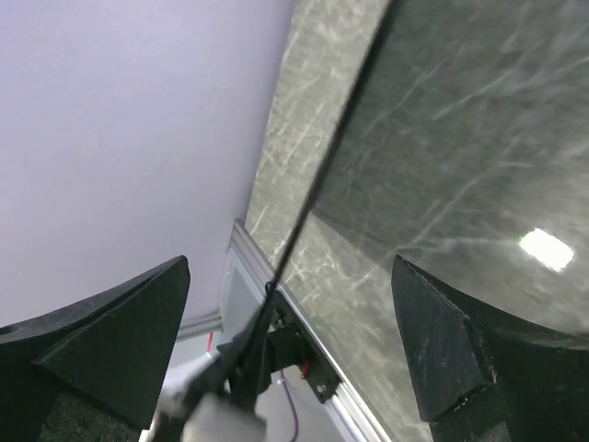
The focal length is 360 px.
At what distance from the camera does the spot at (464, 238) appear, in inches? Roughly 14.1in.
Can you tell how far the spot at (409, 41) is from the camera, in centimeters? Maybe 38.5cm.
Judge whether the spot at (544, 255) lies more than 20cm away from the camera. yes
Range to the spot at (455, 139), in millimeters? Roughly 355mm.
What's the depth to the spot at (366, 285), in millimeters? 477mm or so.
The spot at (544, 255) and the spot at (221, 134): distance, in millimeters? Straight line: 514mm.
